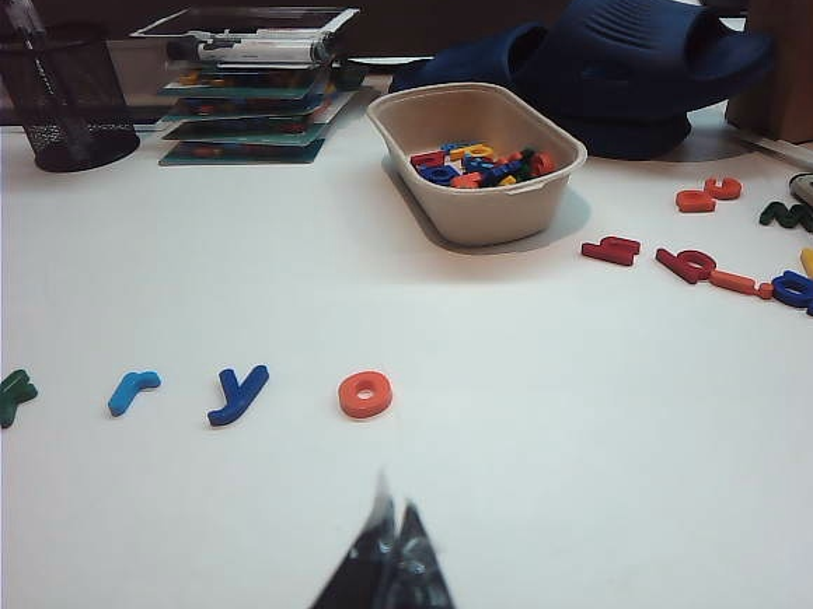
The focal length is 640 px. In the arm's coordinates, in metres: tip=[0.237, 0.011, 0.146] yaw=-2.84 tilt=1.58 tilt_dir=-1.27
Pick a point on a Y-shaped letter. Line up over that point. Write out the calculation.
Y-shaped letter: pixel (237, 394)
Going straight down, the gripper lands: below the image
Offset right in the image ≈ -0.103 m
Offset up in the image ≈ 0.160 m
Image right, in the arm's axes = (cos(yaw), sin(yaw)) = (cos(-2.84), sin(-2.84)) = (-0.955, -0.297)
Image up, in the arm's axes = (-sin(yaw), cos(yaw)) = (0.297, -0.955)
Move = offset right × image right + offset up × image up = -0.103 × (-0.955, -0.297) + 0.160 × (0.297, -0.955) = (0.146, -0.122) m
New position = tip + move = (0.237, 0.011) + (0.146, -0.122) = (0.383, -0.111) m
Length of the move = √(0.146² + (-0.122)²) = 0.190 m
Lined up to begin with (within 0.02 m)? 0.190 ≥ 0.02, so no
